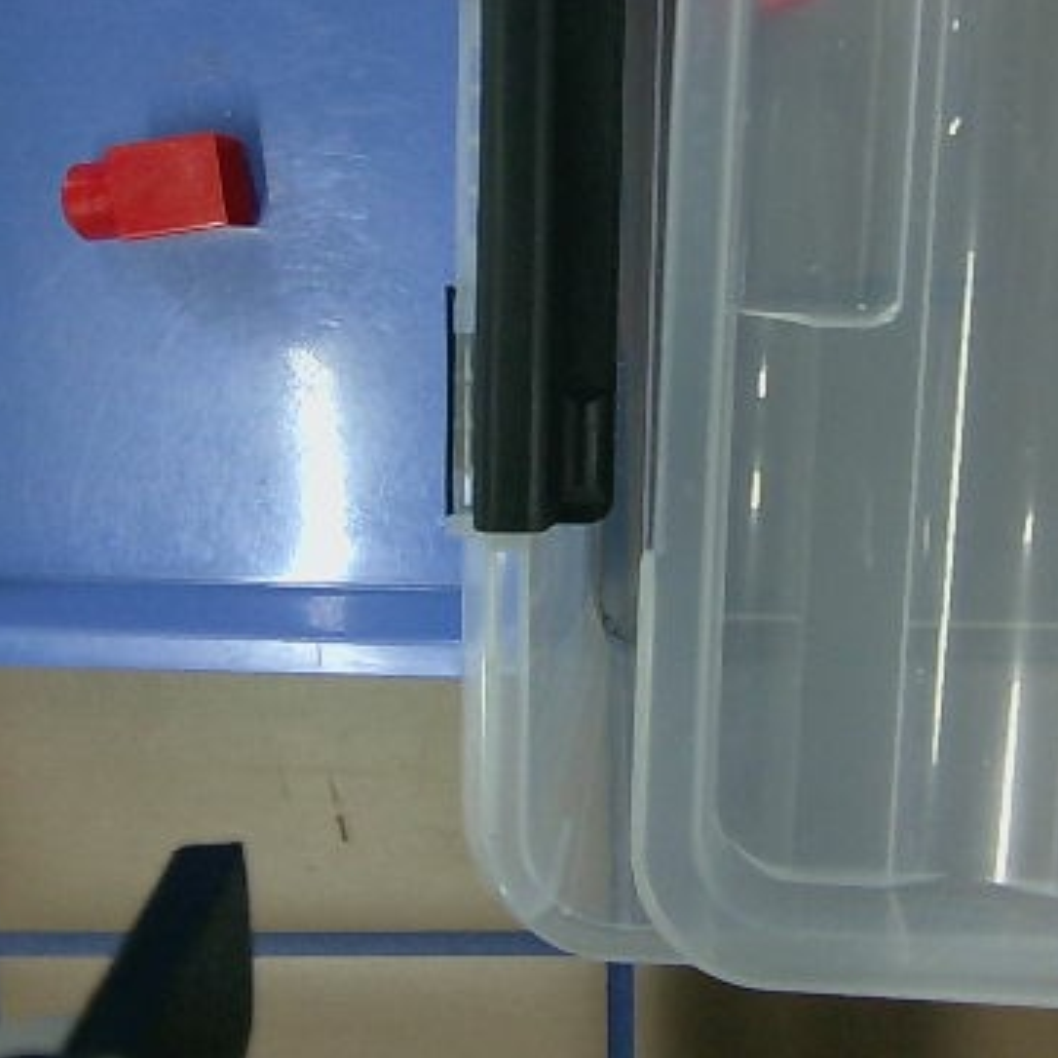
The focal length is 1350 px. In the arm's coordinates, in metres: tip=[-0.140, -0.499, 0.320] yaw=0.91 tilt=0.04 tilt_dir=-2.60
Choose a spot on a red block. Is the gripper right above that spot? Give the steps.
Red block: at (165, 185)
Going straight down, the gripper lands at: (635, 446)
Gap right in the image ≈ -0.157 m
Gap up in the image ≈ 0.092 m
Image right, in the arm's axes = (cos(yaw), sin(yaw)) = (cos(0.91), sin(0.91)) = (0.614, 0.790)
Image up, in the arm's axes = (-sin(yaw), cos(yaw)) = (-0.790, 0.614)
Move = gap right × image right + gap up × image up = -0.157 × (0.614, 0.790) + 0.092 × (-0.790, 0.614) = (-0.169, -0.068) m
Goal = tip + move = (-0.140, -0.499) + (-0.169, -0.068) = (-0.309, -0.567) m
Length of the move = √((-0.169)² + (-0.068)²) = 0.182 m
Lined up (within 0.02 m)? 0.182 ≥ 0.02, so no
